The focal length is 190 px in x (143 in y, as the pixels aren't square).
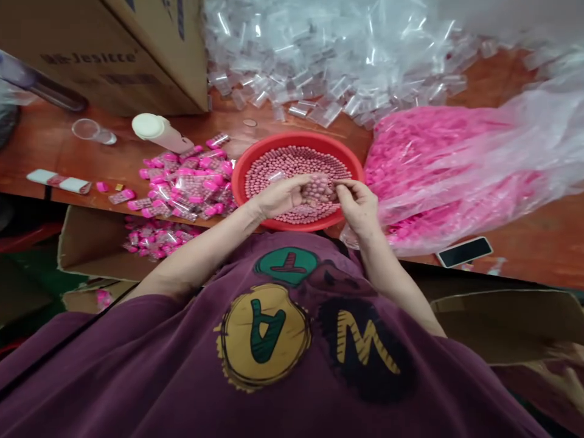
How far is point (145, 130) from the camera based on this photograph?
0.37 meters

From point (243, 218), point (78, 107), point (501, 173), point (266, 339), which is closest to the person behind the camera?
point (266, 339)

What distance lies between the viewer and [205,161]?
49.6cm

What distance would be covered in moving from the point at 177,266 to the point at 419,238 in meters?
0.64

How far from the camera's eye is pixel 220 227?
0.998ft

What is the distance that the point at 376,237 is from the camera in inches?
13.12

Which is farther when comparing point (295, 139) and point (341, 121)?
point (341, 121)

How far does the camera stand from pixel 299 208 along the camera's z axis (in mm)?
559

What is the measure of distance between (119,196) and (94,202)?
3.45 inches

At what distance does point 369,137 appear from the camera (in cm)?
59.5

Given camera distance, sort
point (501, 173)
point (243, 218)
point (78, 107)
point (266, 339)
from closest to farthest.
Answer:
1. point (266, 339)
2. point (243, 218)
3. point (501, 173)
4. point (78, 107)

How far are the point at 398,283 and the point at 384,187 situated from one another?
32.7 cm

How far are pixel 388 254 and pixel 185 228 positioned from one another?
721 mm

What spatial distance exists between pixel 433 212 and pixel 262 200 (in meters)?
0.47

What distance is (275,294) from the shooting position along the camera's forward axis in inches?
7.30

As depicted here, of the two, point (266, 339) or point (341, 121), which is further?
point (341, 121)

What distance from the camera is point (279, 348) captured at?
0.15m

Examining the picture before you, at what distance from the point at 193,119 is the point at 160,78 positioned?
16.0 centimetres

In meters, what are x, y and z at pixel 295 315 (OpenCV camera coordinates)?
(0.002, 0.120, 0.184)

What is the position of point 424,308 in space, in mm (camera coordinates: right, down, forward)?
(204, 182, 318)

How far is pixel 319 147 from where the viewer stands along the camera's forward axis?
50.5 centimetres

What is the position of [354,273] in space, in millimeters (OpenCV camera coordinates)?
(103, 120, 335)
